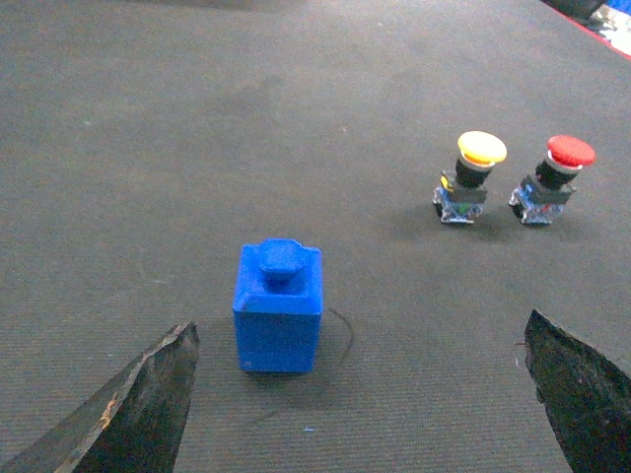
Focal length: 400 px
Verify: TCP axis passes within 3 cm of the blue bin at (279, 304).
no
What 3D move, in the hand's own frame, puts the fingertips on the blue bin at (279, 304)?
left 3.1 cm, then down 5.7 cm, then forward 8.2 cm
